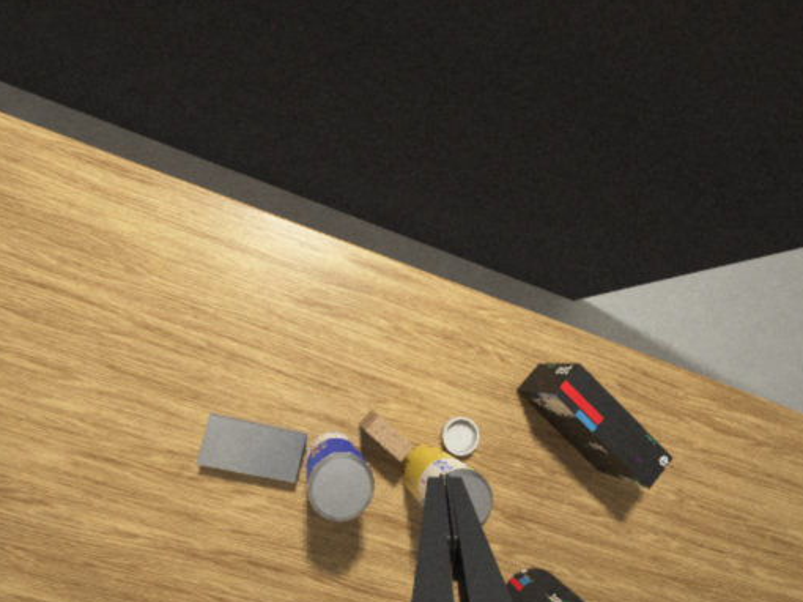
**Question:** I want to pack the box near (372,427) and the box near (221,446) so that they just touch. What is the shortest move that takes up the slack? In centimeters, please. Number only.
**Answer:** 5.4

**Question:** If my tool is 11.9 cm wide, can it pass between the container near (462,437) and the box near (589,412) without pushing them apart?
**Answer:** Nope.

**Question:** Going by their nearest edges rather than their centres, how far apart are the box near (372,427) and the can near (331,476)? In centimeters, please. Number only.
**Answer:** 1.7

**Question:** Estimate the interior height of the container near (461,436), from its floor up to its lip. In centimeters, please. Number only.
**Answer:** 1.3

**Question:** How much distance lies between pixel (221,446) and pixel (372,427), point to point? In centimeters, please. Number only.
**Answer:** 14.6

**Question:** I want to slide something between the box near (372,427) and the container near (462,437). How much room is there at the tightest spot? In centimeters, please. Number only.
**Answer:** 4.0

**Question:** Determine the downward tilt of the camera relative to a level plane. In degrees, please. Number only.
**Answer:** 77

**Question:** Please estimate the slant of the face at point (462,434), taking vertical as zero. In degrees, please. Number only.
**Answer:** 89

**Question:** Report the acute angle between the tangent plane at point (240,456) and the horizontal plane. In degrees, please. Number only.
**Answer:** 0

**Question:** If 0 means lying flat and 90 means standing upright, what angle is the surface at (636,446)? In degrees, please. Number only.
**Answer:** 0

